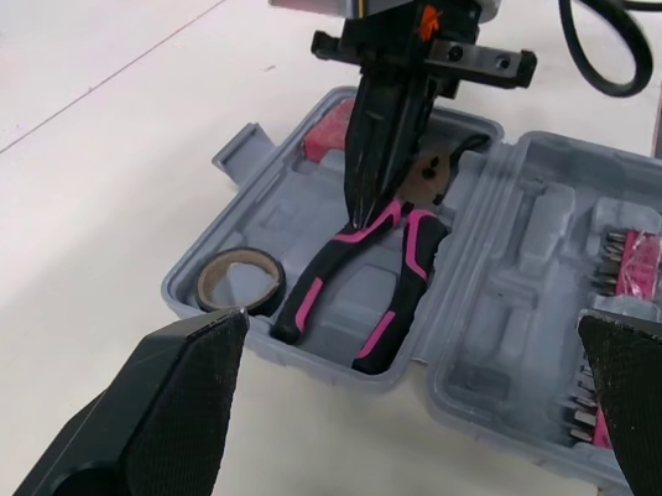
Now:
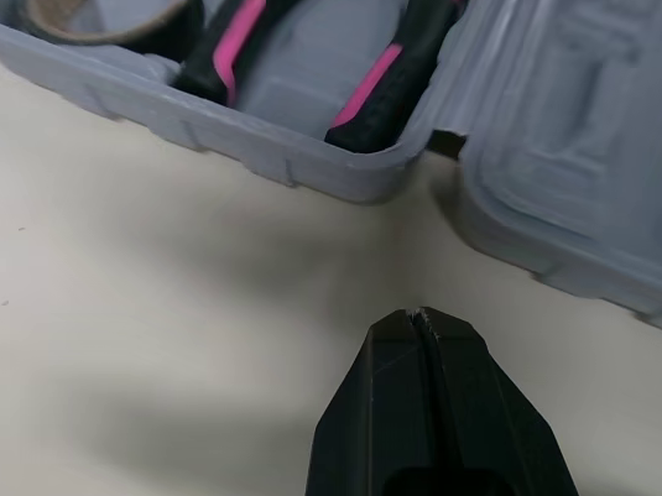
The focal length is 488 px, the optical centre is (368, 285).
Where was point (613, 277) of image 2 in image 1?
[506, 443]
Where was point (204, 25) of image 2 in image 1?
[286, 295]
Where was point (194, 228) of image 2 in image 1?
[280, 413]
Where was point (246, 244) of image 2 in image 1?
[308, 423]
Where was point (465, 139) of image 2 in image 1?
[426, 364]
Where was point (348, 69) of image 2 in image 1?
[365, 322]
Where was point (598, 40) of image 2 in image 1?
[506, 300]
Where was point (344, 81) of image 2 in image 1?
[363, 329]
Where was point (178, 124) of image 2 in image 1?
[274, 356]
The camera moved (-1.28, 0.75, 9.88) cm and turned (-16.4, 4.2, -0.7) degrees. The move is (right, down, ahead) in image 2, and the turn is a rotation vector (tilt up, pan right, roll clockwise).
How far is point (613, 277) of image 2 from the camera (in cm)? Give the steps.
Match in image 1: (506, 443)
Lens distortion: small
Corrected for the turn = (506, 443) rotated by (16.4, -4.2, 0.7) degrees = (461, 298)
Parallax in x = 461 - 613 = -152 px
Pixels from centre = 461 - 368 = 93 px
Depth = (focal length * move right - pixels from centre * move ahead) / parallax = (488 * (-1.28) - 93 * 9.88) / (-152) = (-624.64 - 918.84) / (-152) = -1543.48 / (-152) = 10.2 cm
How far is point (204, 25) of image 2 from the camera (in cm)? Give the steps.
Match in image 1: (286, 295)
Lens distortion: small
Corrected for the turn = (286, 295) rotated by (16.4, -4.2, 0.7) degrees = (245, 150)
Parallax in y = 150 - 25 = 125 px
Pixels from centre = 150 - 285 = -135 px
Depth = (focal length * move down - pixels from centre * move ahead) / parallax = (488 * 0.75 - (-135) * 9.88) / 125 = (366 - (-1333.8)) / 125 = 1699.8 / 125 = 13.6 cm
